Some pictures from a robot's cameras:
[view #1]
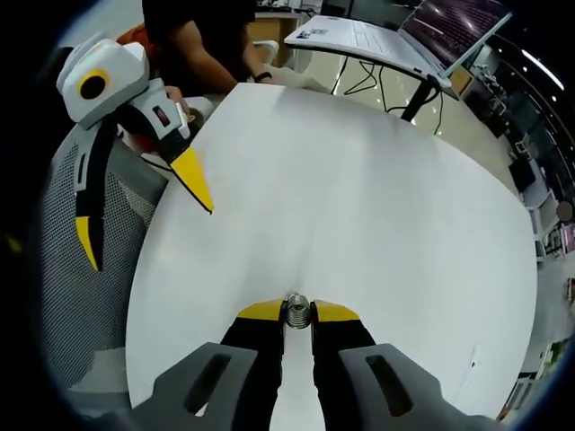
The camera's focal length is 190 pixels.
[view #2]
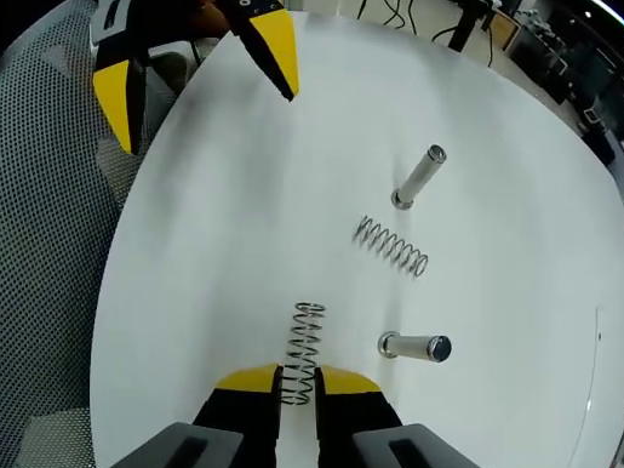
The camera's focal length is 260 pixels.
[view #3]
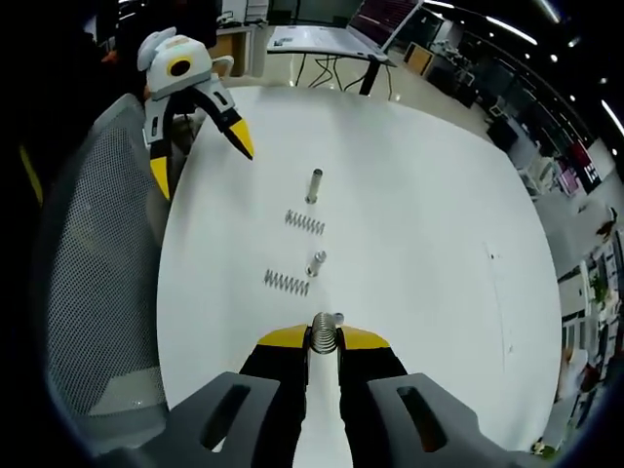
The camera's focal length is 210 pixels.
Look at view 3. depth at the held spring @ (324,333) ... 0.112 meters
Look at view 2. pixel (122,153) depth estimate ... 0.172 meters
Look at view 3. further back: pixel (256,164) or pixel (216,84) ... pixel (256,164)
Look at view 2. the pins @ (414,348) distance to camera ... 0.104 meters
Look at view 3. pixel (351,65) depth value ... 2.389 meters
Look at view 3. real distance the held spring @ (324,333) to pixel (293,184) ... 0.232 meters
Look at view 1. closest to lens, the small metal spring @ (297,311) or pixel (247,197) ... the small metal spring @ (297,311)
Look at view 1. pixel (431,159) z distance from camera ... 0.291 meters
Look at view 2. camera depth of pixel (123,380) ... 0.115 meters
